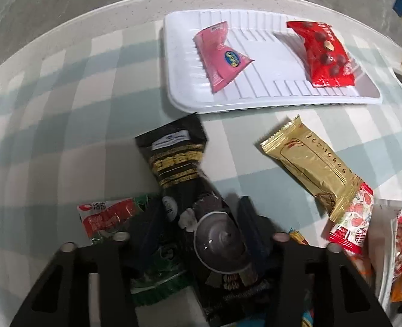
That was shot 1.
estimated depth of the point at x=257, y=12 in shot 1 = 23 centimetres.
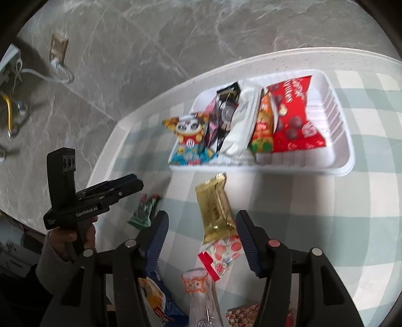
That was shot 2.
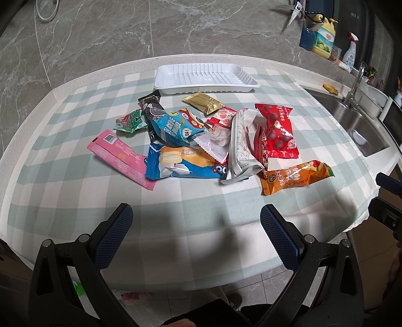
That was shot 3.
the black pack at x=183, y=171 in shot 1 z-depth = 13 centimetres.
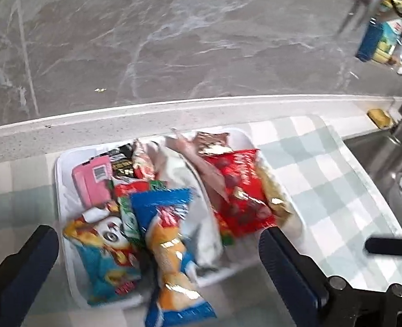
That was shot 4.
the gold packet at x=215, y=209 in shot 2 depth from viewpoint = 19 centimetres.
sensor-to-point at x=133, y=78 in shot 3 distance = 49 centimetres.
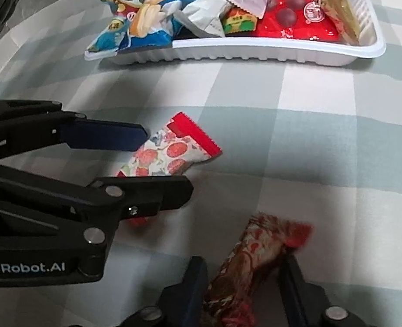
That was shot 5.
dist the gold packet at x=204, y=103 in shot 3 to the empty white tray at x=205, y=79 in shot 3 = 20 centimetres.
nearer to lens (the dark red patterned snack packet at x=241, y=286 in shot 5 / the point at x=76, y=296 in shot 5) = The dark red patterned snack packet at x=241, y=286 in shot 5.
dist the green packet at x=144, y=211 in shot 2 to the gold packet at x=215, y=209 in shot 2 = 15 centimetres.
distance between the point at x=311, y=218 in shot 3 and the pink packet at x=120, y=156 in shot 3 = 33 centimetres.
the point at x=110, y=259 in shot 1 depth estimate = 6 centimetres.
